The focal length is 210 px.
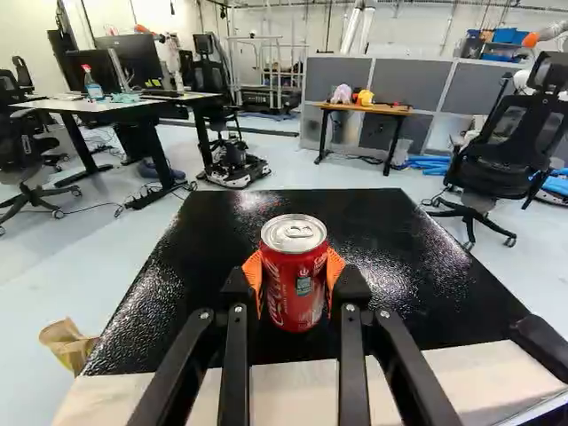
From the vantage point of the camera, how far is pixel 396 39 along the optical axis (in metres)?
5.637

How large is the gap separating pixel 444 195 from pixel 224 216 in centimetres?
251.4

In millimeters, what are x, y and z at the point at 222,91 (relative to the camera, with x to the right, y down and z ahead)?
(-785, -1452, 2339)

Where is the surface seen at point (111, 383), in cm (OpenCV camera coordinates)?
(-15.0, 13.3, 17.0)

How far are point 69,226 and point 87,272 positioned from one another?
661 millimetres

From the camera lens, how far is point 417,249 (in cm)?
32.2

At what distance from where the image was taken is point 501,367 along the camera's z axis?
0.622ft

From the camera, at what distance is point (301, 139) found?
3349mm

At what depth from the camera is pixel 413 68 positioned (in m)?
2.360

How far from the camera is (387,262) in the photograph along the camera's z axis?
29.9 centimetres

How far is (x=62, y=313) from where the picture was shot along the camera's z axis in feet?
3.406

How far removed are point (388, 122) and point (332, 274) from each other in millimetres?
3122

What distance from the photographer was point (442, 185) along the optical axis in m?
2.421

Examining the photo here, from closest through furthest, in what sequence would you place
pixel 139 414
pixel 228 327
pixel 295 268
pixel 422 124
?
pixel 139 414, pixel 228 327, pixel 295 268, pixel 422 124

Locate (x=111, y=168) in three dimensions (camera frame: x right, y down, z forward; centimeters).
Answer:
(-220.5, -66.3, 254.1)

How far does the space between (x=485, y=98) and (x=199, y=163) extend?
3454mm

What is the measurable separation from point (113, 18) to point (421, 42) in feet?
26.314

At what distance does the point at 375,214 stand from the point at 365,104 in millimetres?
2432

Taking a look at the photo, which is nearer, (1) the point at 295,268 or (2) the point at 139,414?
(2) the point at 139,414

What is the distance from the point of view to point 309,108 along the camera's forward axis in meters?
3.046

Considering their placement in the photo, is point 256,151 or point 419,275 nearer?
point 419,275

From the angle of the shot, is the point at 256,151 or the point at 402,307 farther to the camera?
the point at 256,151

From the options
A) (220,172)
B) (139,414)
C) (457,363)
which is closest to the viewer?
(139,414)
